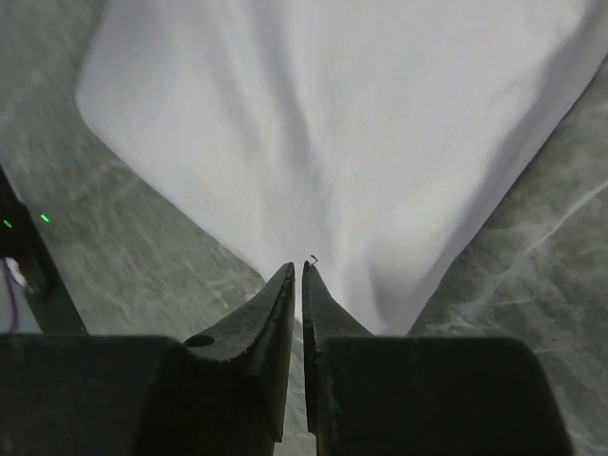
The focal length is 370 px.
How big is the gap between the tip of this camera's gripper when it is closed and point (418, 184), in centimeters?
6.4

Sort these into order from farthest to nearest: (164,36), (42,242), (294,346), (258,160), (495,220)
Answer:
(42,242)
(164,36)
(258,160)
(495,220)
(294,346)

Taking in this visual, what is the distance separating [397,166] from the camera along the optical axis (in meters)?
0.165

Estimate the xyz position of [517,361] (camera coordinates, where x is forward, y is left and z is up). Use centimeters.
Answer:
(3.3, -1.9, -1.2)

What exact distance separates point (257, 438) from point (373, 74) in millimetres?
147

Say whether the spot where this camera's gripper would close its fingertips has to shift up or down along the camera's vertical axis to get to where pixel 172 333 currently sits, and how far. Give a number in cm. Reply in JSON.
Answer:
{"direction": "down", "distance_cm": 7.8}

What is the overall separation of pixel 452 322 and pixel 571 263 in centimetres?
5.8

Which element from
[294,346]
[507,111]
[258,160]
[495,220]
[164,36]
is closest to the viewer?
[294,346]

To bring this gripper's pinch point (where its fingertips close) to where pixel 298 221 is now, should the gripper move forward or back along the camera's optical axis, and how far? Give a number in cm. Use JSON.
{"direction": "forward", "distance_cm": 4.3}

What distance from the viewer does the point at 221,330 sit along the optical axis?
82 millimetres

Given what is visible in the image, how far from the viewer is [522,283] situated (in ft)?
0.522

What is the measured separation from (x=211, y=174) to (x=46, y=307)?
441 millimetres

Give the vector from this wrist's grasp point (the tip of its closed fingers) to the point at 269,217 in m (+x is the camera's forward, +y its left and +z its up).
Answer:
(0.048, 0.017, 0.023)

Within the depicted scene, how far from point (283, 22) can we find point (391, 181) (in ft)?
0.306

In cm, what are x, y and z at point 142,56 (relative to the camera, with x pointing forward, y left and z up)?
(23.6, 10.8, 10.8)

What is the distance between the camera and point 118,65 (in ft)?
0.826

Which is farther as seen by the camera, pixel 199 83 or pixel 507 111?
pixel 199 83

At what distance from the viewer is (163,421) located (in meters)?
0.030

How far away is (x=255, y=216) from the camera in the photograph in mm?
200

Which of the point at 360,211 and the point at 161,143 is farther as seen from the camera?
the point at 161,143

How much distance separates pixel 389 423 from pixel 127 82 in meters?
0.276

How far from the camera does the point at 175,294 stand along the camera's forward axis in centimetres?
31.7

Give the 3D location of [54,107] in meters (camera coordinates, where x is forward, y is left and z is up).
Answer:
(0.382, 0.265, 0.122)

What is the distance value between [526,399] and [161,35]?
0.257 meters

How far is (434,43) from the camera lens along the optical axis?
14.8cm

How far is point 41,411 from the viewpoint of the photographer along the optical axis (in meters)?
0.030
